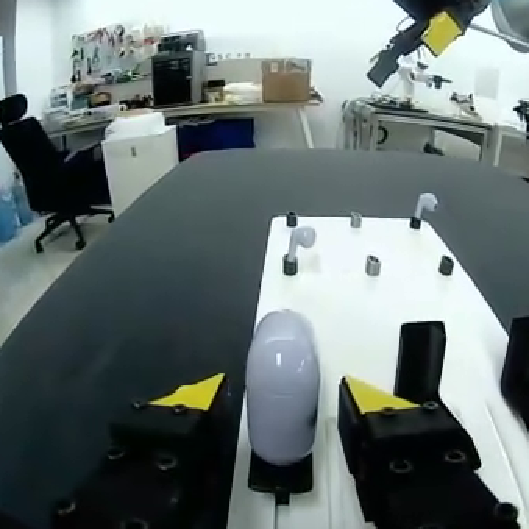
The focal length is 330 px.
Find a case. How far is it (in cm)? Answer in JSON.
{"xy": [281, 361], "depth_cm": 9.1}
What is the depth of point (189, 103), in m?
2.371
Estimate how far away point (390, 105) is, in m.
2.094
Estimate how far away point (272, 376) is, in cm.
9.0
